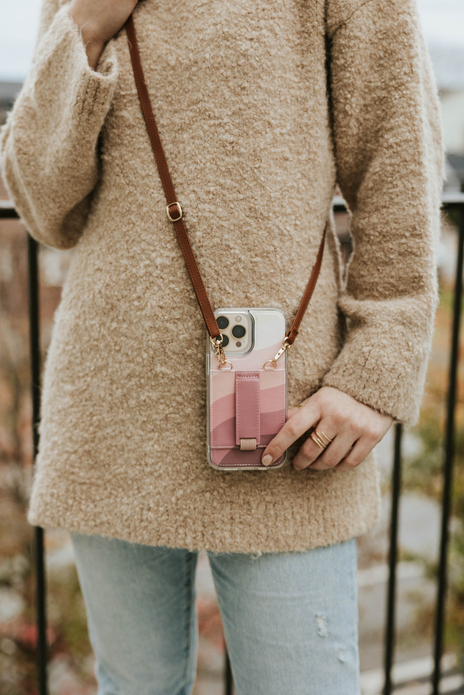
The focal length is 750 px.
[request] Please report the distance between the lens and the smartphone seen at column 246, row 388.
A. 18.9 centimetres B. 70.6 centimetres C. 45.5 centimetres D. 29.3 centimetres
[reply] B
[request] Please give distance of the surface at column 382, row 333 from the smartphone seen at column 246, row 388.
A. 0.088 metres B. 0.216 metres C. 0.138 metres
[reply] C
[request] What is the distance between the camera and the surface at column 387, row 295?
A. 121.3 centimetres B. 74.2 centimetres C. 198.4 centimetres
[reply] B
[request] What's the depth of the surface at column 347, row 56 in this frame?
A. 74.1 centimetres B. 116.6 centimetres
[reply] A
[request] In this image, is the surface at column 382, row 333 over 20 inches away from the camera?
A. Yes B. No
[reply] A
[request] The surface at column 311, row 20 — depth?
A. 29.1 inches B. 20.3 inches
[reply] A
